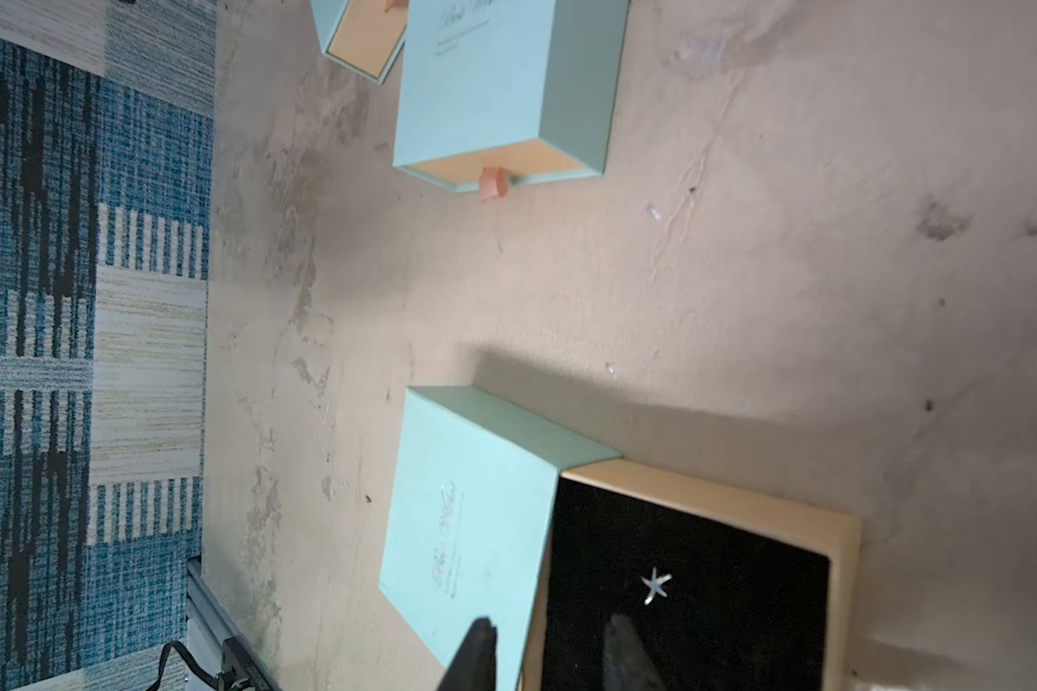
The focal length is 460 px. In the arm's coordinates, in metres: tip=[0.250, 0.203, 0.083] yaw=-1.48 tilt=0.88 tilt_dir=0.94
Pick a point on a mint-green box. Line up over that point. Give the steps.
Mint-green box: pixel (512, 48)
Going straight down, the gripper lands at: (665, 586)
Error right in the picture ≈ -0.044 m
Error up in the picture ≈ 0.162 m
Picture right, in the arm's axes = (cos(yaw), sin(yaw)) = (cos(-1.48), sin(-1.48)) = (0.091, -0.996)
Picture up, in the arm's axes = (-sin(yaw), cos(yaw)) = (0.996, 0.091)
Move = error right * picture right + error up * picture up = -0.044 * (0.091, -0.996) + 0.162 * (0.996, 0.091) = (0.157, 0.059) m
Goal = tip + move = (0.250, 0.203) + (0.157, 0.059) = (0.407, 0.262) m
Length of the move = sqrt(0.157^2 + 0.059^2) = 0.168 m
Lined up to begin with (within 0.02 m)? 0.168 >= 0.02, so no
